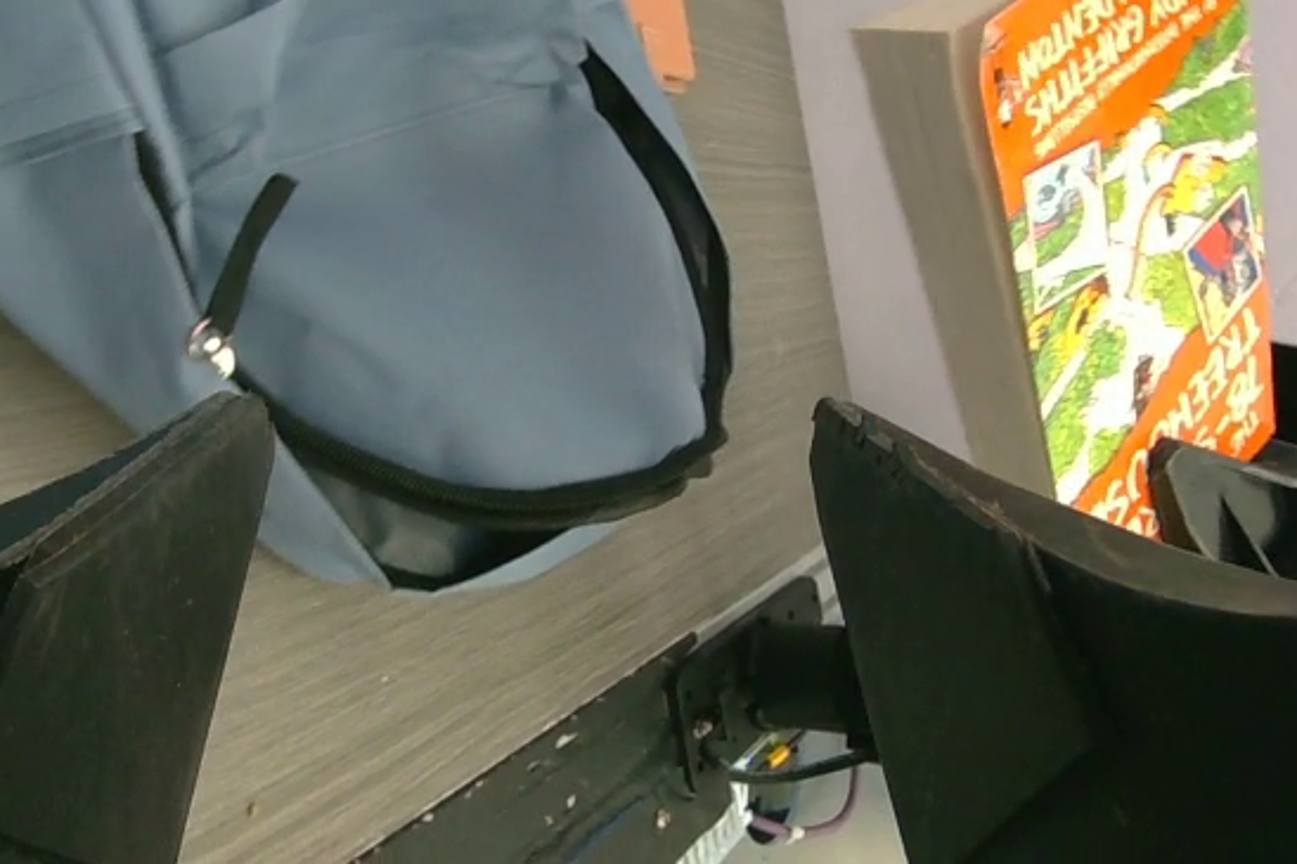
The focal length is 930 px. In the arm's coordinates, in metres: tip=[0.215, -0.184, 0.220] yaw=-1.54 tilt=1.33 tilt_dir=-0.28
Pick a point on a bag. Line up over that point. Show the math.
Bag: pixel (230, 43)
Where the gripper would land: (4, 499)
Offset right in the image ≈ 0.008 m
Offset up in the image ≈ 0.122 m
Image right, in the arm's axes = (cos(yaw), sin(yaw)) = (cos(-1.54), sin(-1.54)) = (0.031, -1.000)
Image up, in the arm's axes = (-sin(yaw), cos(yaw)) = (1.000, 0.031)
Move = offset right × image right + offset up × image up = 0.008 × (0.031, -1.000) + 0.122 × (1.000, 0.031) = (0.122, -0.004) m
New position = tip + move = (0.215, -0.184) + (0.122, -0.004) = (0.337, -0.188) m
Length of the move = √(0.122² + (-0.004)²) = 0.122 m
Already lined up (within 0.02 m)? 0.122 ≥ 0.02, so no
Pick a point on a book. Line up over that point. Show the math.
Book: pixel (1066, 110)
Where the gripper would land: (4, 499)
Offset right in the image ≈ 0.137 m
Offset up in the image ≈ 0.092 m
Image right, in the arm's axes = (cos(yaw), sin(yaw)) = (cos(-1.54), sin(-1.54)) = (0.031, -1.000)
Image up, in the arm's axes = (-sin(yaw), cos(yaw)) = (1.000, 0.031)
Move = offset right × image right + offset up × image up = 0.137 × (0.031, -1.000) + 0.092 × (1.000, 0.031) = (0.096, -0.134) m
New position = tip + move = (0.215, -0.184) + (0.096, -0.134) = (0.311, -0.318) m
Length of the move = √(0.096² + (-0.134)²) = 0.165 m
Already lined up (within 0.02 m)? 0.165 ≥ 0.02, so no
